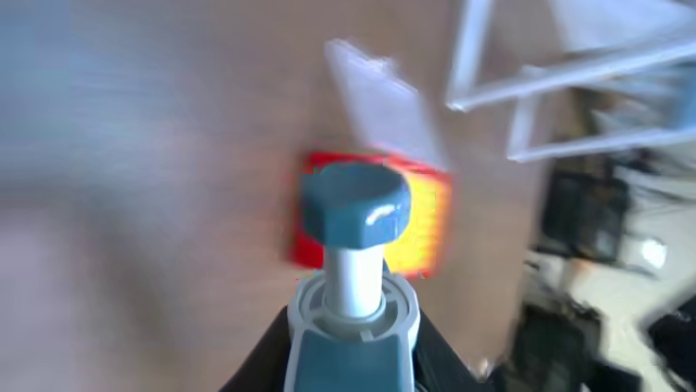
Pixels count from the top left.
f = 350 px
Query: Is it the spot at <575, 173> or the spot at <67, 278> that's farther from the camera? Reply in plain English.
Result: The spot at <575, 173> is farther.
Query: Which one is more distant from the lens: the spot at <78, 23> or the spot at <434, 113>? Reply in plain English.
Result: I think the spot at <434, 113>.
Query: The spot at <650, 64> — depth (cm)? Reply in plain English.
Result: Maybe 30 centimeters.
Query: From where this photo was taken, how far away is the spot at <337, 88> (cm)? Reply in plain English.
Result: Approximately 28 centimeters.
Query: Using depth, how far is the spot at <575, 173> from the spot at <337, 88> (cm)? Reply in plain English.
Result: Roughly 193 centimeters in a straight line.
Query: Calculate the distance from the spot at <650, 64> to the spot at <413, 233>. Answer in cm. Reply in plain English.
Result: Estimated: 25 centimeters.
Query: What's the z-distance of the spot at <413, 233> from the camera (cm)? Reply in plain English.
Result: Looks like 29 centimeters.
